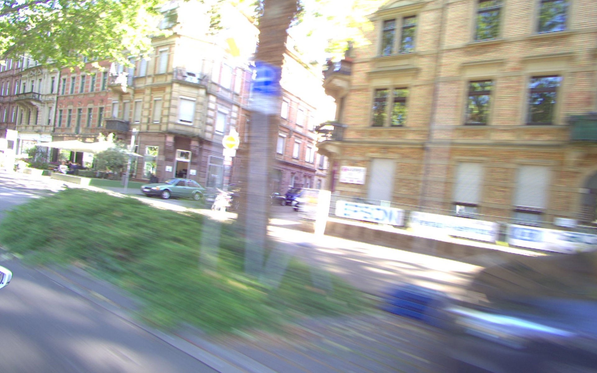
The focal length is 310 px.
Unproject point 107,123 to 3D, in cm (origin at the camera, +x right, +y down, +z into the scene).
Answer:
(-1722, -544, 2799)

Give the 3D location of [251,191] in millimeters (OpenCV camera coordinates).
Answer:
(-699, 75, 4550)

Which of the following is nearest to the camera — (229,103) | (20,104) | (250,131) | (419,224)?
(229,103)

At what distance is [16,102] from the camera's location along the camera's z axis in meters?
39.7

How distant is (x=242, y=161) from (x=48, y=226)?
12.3ft

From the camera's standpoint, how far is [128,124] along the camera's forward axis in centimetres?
2804

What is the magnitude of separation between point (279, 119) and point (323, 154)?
1432 cm

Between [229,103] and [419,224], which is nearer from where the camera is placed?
[229,103]

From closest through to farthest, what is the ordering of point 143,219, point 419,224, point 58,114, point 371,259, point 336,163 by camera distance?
point 143,219 < point 371,259 < point 419,224 < point 336,163 < point 58,114

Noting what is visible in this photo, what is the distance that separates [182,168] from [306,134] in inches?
624

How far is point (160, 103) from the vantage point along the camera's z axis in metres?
26.0

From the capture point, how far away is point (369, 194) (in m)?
16.2

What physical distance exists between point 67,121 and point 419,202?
3859 centimetres

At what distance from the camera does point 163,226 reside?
4810mm

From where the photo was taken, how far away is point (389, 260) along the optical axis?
7297 millimetres

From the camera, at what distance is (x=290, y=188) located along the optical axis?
3821 centimetres

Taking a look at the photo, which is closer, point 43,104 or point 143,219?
point 143,219

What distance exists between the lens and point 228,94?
3.75 metres

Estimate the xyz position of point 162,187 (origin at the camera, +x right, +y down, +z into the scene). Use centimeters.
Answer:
(-802, 6, 1814)

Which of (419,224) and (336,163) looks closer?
(419,224)

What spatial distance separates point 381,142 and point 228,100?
43.3 ft

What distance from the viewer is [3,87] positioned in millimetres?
45648

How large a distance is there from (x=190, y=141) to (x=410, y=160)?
17.9m
